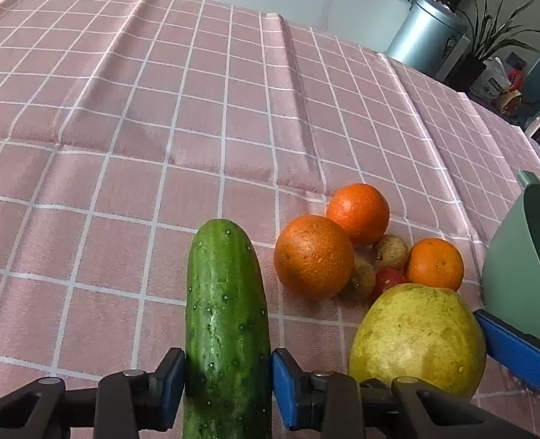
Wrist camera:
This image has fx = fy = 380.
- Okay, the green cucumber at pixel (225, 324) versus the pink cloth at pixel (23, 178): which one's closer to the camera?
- The green cucumber
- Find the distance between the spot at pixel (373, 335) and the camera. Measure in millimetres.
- 148 millimetres
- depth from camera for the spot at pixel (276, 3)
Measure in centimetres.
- 149 centimetres
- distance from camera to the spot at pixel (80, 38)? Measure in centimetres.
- 32 centimetres
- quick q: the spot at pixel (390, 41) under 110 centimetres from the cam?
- No
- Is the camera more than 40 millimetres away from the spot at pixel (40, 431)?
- Yes
